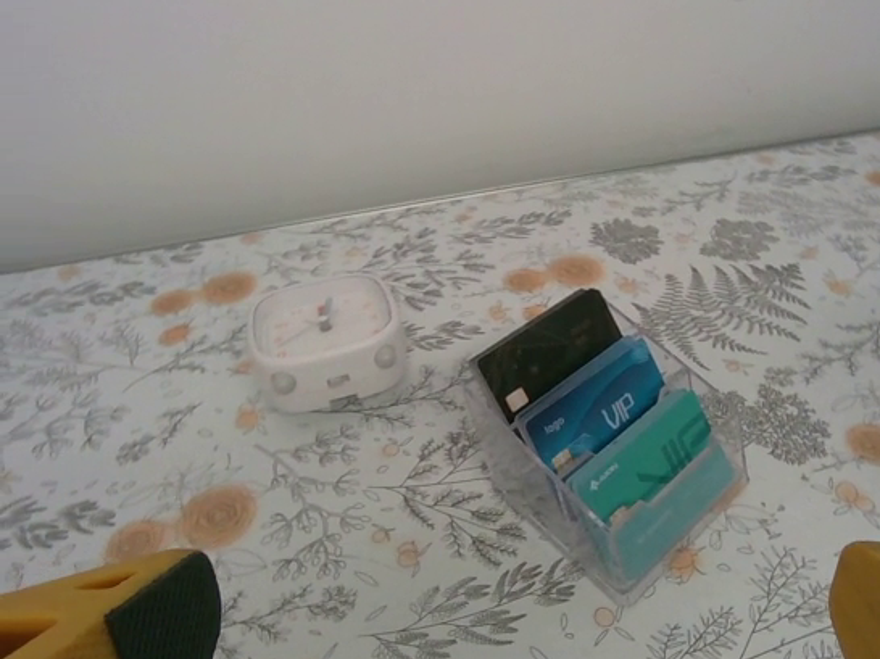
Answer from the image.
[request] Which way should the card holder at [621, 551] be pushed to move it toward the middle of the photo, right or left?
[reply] left
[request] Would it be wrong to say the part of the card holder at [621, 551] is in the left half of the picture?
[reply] yes
